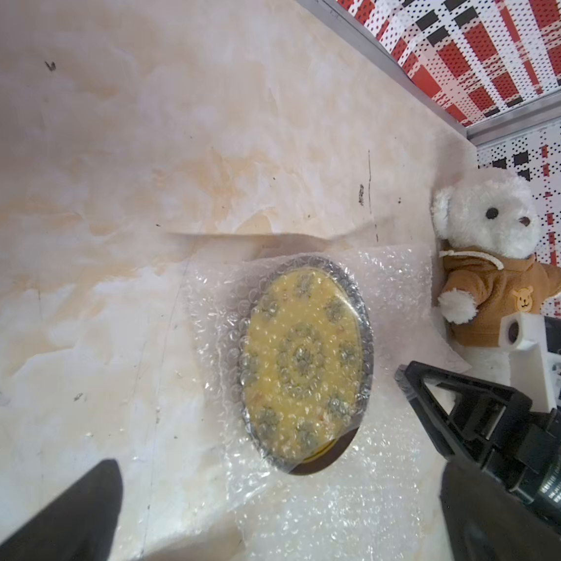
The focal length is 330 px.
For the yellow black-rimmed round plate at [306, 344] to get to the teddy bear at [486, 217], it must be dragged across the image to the right.
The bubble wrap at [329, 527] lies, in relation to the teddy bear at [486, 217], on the left side of it in the image.
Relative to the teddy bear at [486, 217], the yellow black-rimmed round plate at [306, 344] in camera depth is closer.
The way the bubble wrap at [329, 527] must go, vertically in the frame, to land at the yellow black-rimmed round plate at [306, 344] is up.
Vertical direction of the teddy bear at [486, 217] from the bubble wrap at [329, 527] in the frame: up
